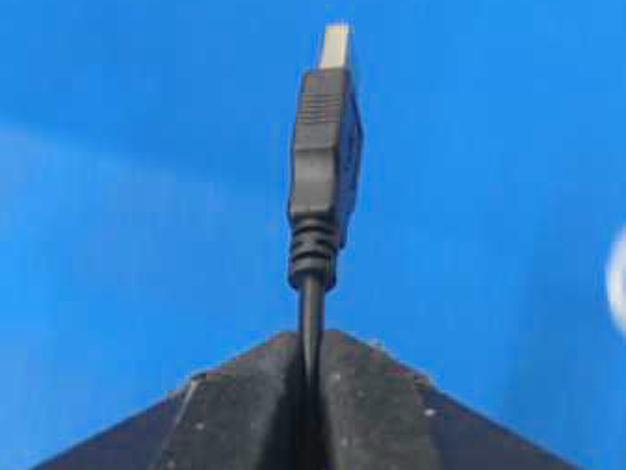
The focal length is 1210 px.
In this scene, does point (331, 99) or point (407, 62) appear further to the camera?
point (407, 62)

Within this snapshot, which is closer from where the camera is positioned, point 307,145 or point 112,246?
point 307,145

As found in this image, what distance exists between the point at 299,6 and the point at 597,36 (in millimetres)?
69

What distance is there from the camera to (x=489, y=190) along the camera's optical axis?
0.262m

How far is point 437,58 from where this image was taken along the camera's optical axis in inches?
10.99

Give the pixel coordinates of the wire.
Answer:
(326, 155)

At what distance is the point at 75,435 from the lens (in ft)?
0.782

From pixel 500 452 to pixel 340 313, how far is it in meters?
0.151

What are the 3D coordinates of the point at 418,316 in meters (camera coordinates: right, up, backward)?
(0.022, -0.017, -0.248)

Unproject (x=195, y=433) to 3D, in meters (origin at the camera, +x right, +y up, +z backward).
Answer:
(-0.010, -0.017, -0.105)

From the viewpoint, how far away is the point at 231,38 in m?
0.285

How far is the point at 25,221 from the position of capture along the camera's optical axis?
0.263 metres

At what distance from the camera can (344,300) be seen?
25.0 centimetres

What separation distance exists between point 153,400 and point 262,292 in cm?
3.2

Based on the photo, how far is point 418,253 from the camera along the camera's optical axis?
25.5 cm

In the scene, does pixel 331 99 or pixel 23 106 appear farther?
pixel 23 106

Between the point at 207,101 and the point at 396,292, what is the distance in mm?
64

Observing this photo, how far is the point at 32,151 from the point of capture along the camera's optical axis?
0.891 ft
